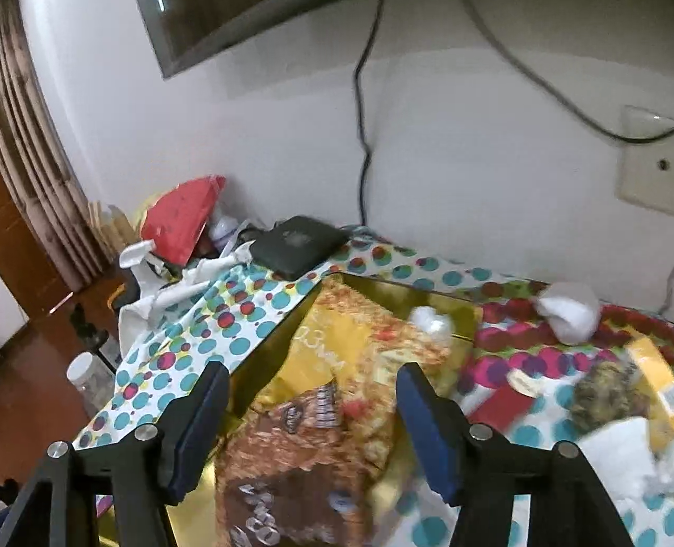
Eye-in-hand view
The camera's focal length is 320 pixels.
Distance of the spot at pixel <207, 537> from the lens in inches? Answer: 6.5 inches.
the depth at the red bag @ <182, 218> in inches? Answer: 20.9 inches.
Tell me how far into the scene the white crumpled wad @ <430, 320> sits, measured from the camera. [inches] Answer: 9.6 inches.
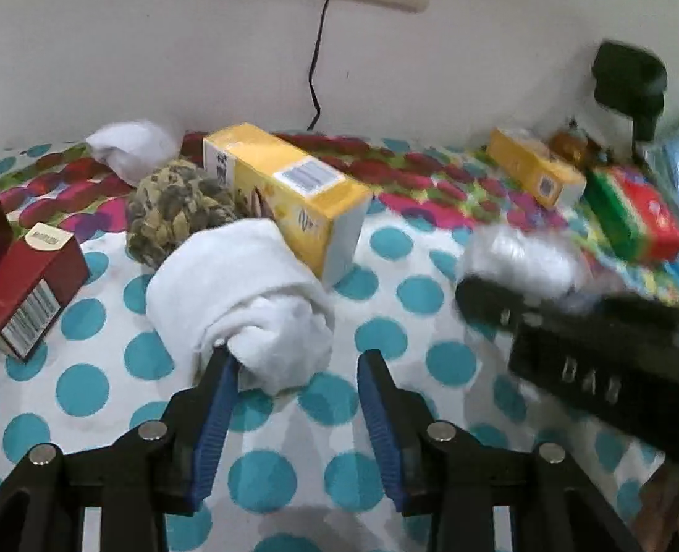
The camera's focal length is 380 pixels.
Distance of the spotted cloth @ <92, 386> from the lens in inches? Answer: 5.0 inches.
the depth at the rolled white towel @ <240, 298> in inches? Answer: 4.7 inches.
Tell me how far into the scene the spot at pixel <510, 53> sits, measured from the camera. [inches] Answer: 10.6 inches.
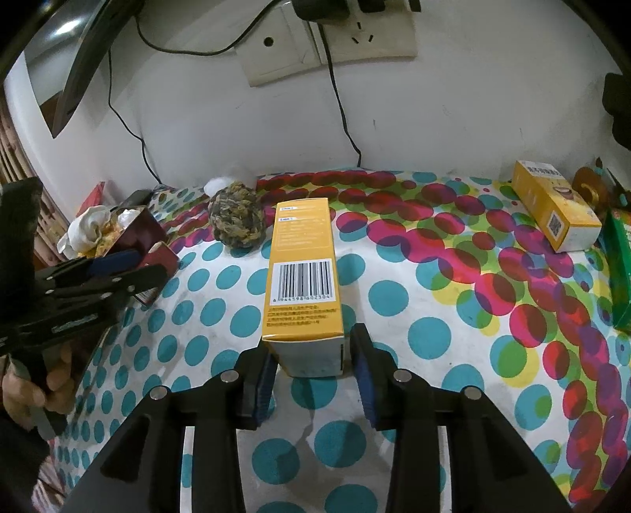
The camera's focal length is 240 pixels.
Distance of the long yellow box @ <302, 272> from the lens in inches? Answer: 3.9 inches.
the depth at the spot at pixel <165, 372> in inches? Answer: 5.7 inches.
Tell me how far into the scene the spot at pixel <118, 175> sits, measured from the camera. [inches] Answer: 17.3 inches.
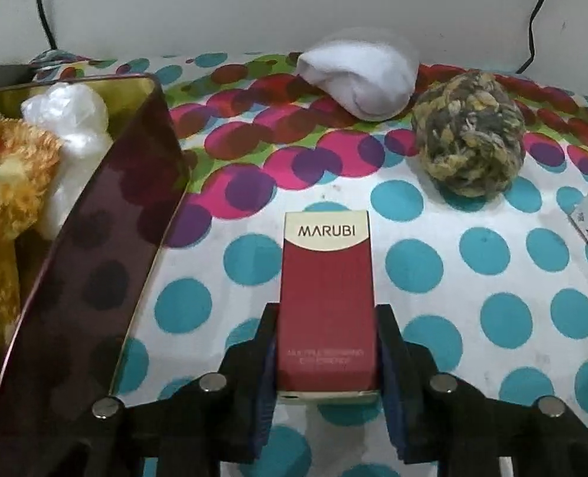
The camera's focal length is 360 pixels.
Distance of the dark red tin @ <97, 258> from the lens in inches? Answer: 4.3 inches.
the depth at the red box @ <326, 299> in inches? Answer: 4.2 inches.
Tell me how far into the scene the spot at pixel <345, 93> sits, measured from the camera. [inches] Answer: 6.7 inches.
